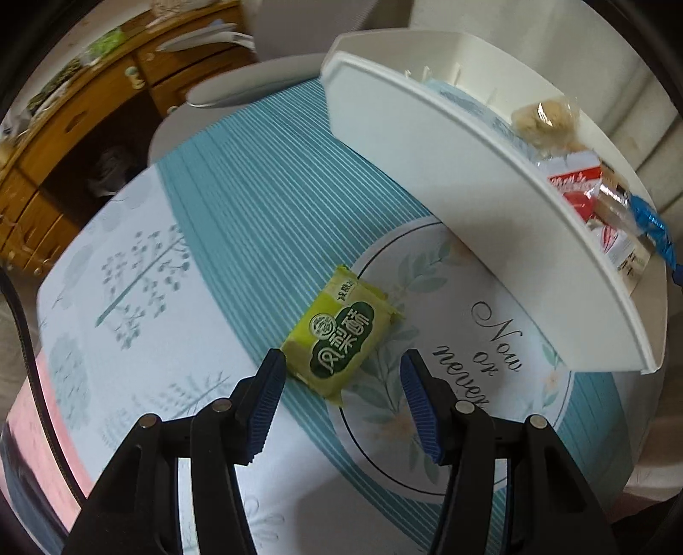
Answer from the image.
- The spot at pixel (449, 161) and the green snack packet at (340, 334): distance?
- 4.4 in
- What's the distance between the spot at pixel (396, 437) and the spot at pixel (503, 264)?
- 4.9 in
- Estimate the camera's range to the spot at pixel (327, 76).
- 5.3 in
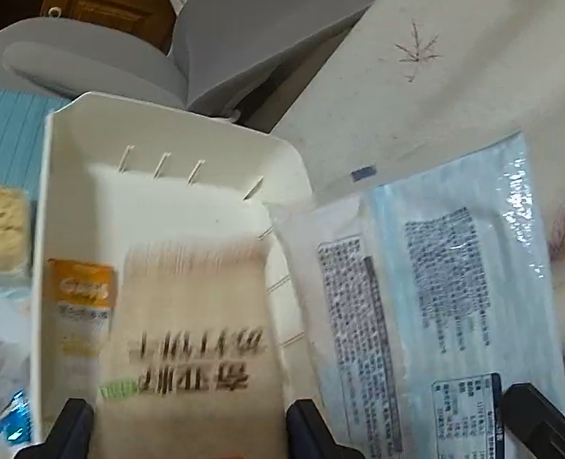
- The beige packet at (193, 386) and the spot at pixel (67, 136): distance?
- 12.5 in
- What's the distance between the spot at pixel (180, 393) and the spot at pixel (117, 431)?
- 0.8 in
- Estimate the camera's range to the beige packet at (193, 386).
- 4.0 in
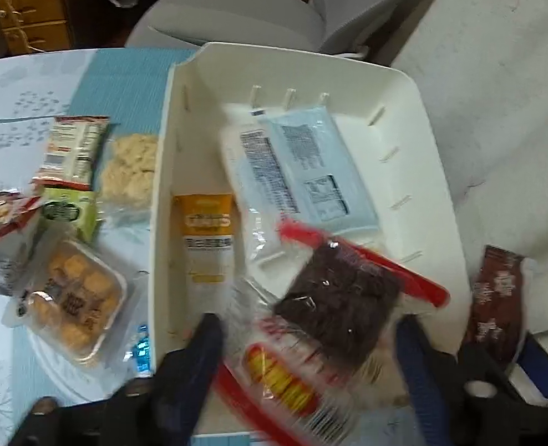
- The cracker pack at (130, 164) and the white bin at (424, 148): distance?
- 10.8 in
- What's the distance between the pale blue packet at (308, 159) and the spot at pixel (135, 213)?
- 6.7 in
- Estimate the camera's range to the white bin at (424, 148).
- 11.9 in
